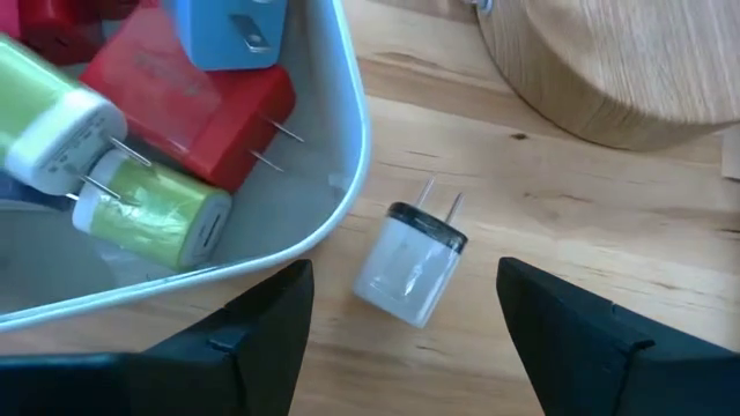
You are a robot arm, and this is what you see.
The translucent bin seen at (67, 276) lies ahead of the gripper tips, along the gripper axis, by 0.023 meters.
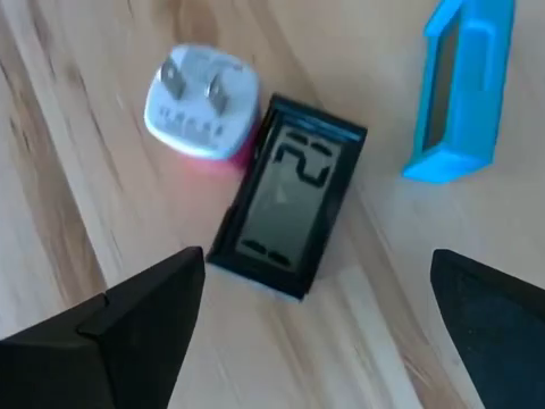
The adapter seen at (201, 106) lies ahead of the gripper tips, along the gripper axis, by 0.011 meters.
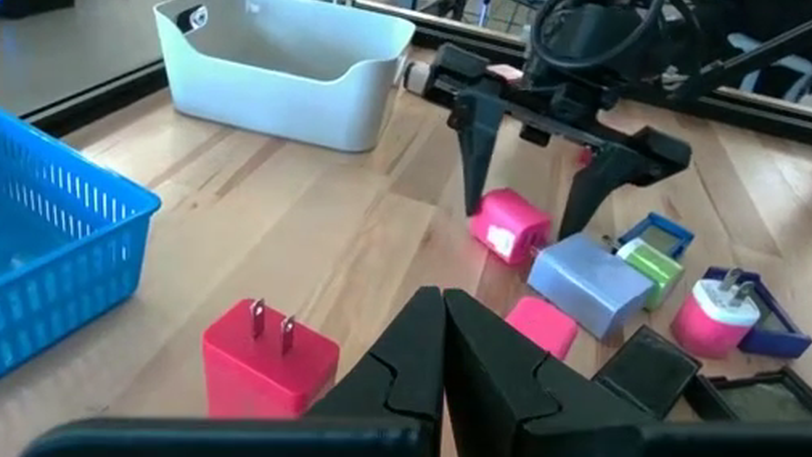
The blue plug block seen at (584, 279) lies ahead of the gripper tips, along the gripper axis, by 0.171 meters.
